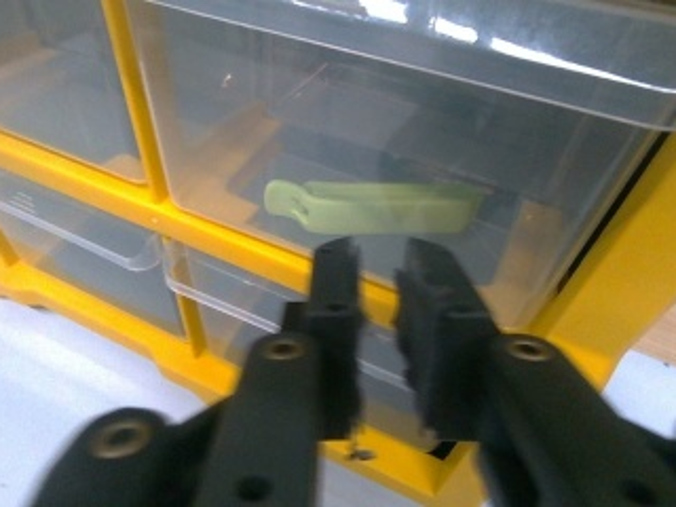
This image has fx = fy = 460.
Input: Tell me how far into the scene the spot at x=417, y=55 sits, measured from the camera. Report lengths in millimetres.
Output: 79 mm.
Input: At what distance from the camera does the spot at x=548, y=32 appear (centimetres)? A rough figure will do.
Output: 7 cm.
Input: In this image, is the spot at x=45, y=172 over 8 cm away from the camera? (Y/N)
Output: Y.
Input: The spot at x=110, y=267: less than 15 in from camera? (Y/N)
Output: Y.
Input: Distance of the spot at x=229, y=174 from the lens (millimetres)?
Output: 127 mm.
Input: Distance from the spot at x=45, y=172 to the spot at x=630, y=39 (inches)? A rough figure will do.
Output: 7 in.
